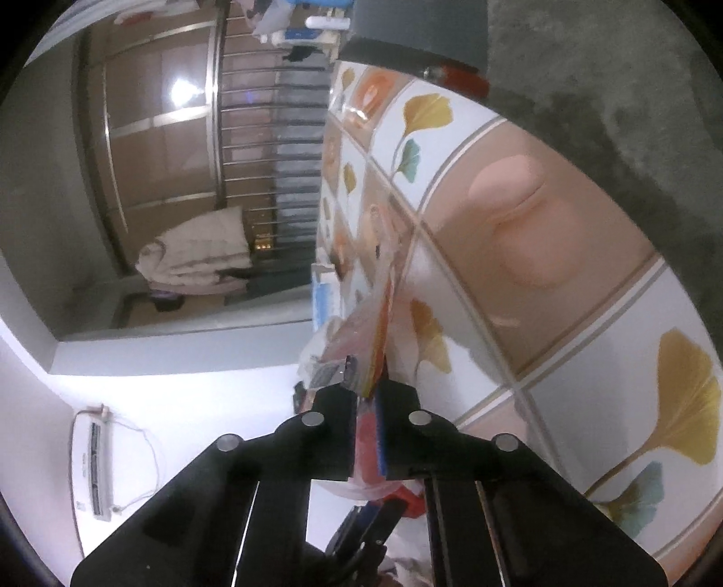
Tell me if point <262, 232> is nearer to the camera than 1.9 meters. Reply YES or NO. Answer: NO.
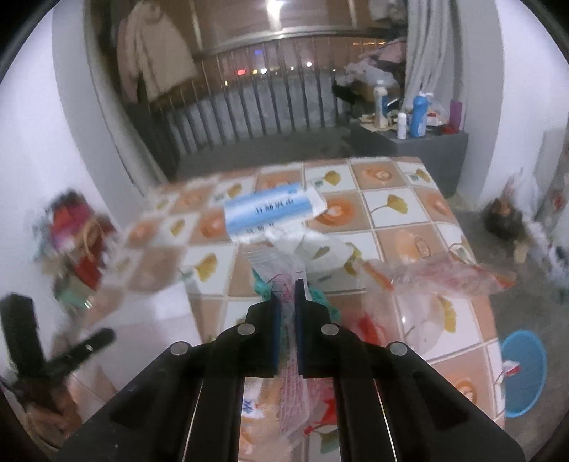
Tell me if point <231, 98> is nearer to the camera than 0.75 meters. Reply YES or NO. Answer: NO.
